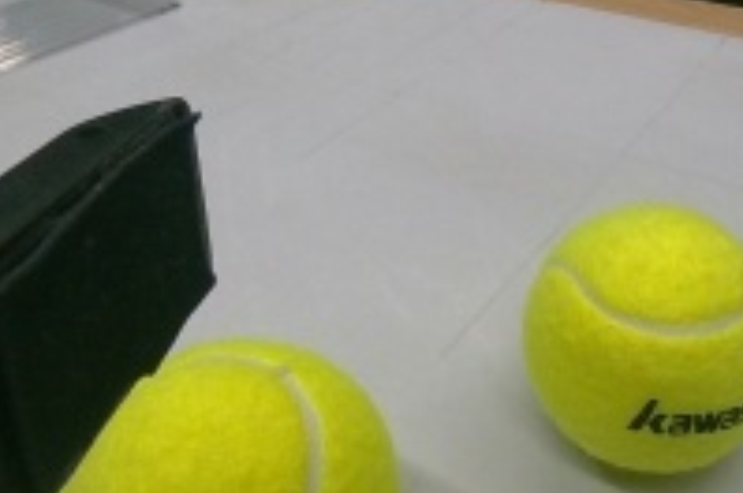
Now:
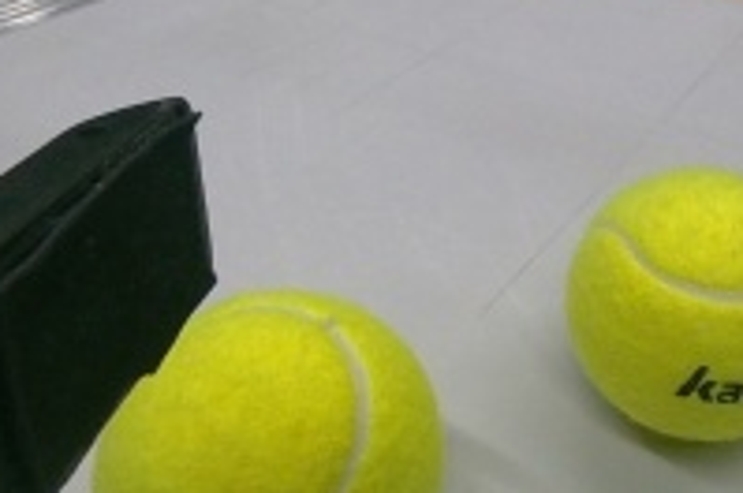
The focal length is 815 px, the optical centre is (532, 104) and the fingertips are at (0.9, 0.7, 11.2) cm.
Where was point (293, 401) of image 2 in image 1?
[244, 451]
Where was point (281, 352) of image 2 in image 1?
[234, 403]
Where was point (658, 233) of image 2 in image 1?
[607, 270]
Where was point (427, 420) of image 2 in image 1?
[381, 463]
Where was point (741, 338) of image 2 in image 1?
[688, 370]
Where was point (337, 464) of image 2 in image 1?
out of view
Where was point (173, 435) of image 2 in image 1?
[125, 489]
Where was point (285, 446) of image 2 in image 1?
out of view
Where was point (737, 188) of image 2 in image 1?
[684, 223]
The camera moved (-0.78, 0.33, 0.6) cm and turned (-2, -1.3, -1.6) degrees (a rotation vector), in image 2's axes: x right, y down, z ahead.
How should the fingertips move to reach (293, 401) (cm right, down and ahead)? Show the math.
Same point in image 1: (244, 451)
Lens distortion: small
Without the rotation = (244, 451) rotated by (2, 1.3, 1.6) degrees = (260, 408)
Disparity in x = 260 − 293 = -33 px
Pixels from centre = 260 − 532 = -272 px
Depth = (focal length × move right − pixels from centre × move ahead) ÷ disparity = (815 × (-0.78) − (-272) × 0.6) ÷ (-33) = (-635.7 − (-163.2)) ÷ (-33) = -472.5 ÷ (-33) = 14.3 cm
Right of the camera = (x − centre x) × depth ÷ focal length = (293 − 532) × 14.3 ÷ 815 = -4.2 cm
Down from the camera = (y − centre y) × depth ÷ focal length = (401 − 104) × 14.3 ÷ 815 = 5.2 cm
Offset = (right, down, depth) − fingertips = (-4.2, 5.2, 14.3) − (0.9, 0.7, 11.2) = (-5.1, 4.5, 3.1) cm
Would the fingertips close on that exact spot? no
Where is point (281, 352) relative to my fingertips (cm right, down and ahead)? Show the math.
Same point in image 1: (234, 403)
Lens distortion: small, but the point shifts too little to triangulate reliably
Depth ≈ 14.4 cm
Right of the camera = (x − centre x) × depth ÷ focal length = (281 − 532) × 14.4 ÷ 815 = -4.4 cm
Down from the camera = (y − centre y) × depth ÷ focal length = (352 − 104) × 14.4 ÷ 815 = 4.4 cm
Offset = (right, down, depth) − fingertips = (-4.4, 4.4, 14.4) − (0.9, 0.7, 11.2) = (-5.3, 3.7, 3.2) cm
Would the fingertips close on that exact spot? no
